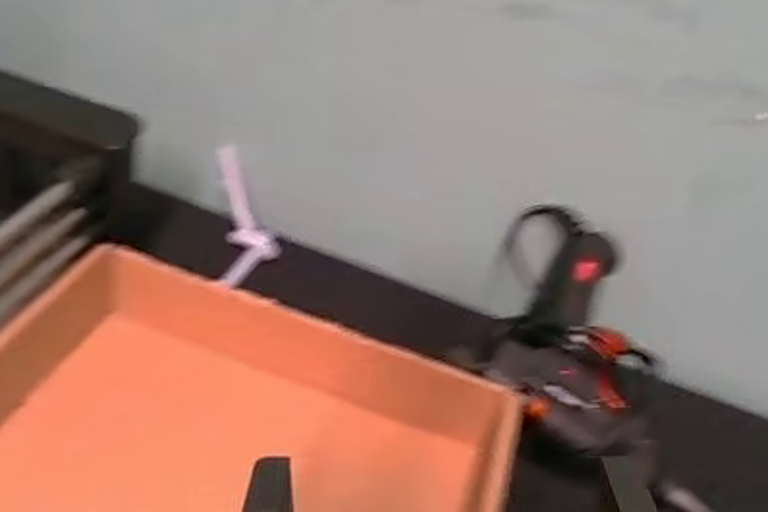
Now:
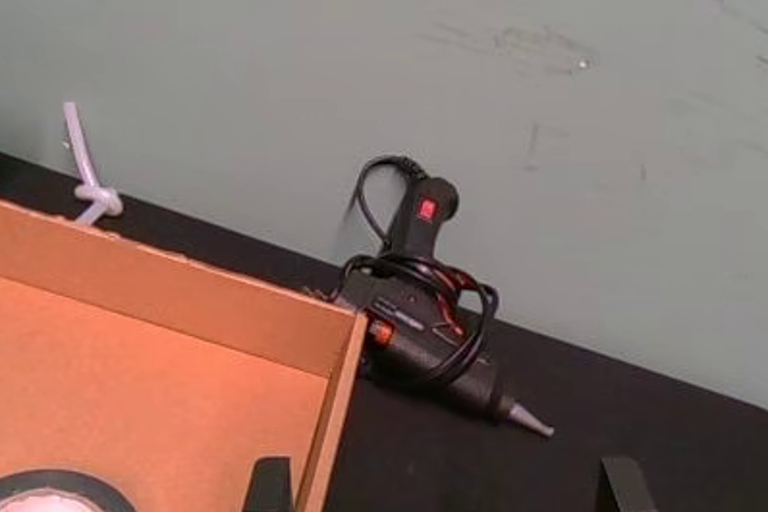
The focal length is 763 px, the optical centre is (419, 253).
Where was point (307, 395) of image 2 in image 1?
[461, 466]
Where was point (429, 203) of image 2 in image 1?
[585, 264]
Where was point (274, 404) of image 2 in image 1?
[425, 479]
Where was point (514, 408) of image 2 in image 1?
[676, 492]
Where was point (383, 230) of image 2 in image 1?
[537, 280]
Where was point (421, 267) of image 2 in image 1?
[576, 337]
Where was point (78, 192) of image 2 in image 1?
[233, 237]
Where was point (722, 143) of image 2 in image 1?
out of view
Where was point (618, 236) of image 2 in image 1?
out of view
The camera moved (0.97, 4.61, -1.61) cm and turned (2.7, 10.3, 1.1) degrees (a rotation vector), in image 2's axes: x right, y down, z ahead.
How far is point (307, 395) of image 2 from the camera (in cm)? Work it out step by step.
In image 1: (461, 466)
Lens distortion: small
Corrected for the turn = (461, 466) rotated by (-2.7, -10.3, -1.1) degrees = (327, 507)
Disparity in y = 507 − 395 = 112 px
Pixels from centre = 507 − 253 = 254 px
Depth = (focal length × move down − pixels from centre × move ahead) ÷ disparity = (763 × 4.61 − 254 × (-1.61)) ÷ 112 = (3517.43 − (-408.94)) ÷ 112 = 3926.37 ÷ 112 = 35.1 cm
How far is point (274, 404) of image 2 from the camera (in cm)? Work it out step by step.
In image 1: (425, 479)
Lens distortion: small
Corrected for the turn = (425, 479) rotated by (-2.7, -10.3, -1.1) degrees = (290, 524)
Disparity in y = 524 − 404 = 120 px
Pixels from centre = 524 − 253 = 271 px
Depth = (focal length × move down − pixels from centre × move ahead) ÷ disparity = (763 × 4.61 − 271 × (-1.61)) ÷ 120 = (3517.43 − (-436.31)) ÷ 120 = 3953.74 ÷ 120 = 32.9 cm
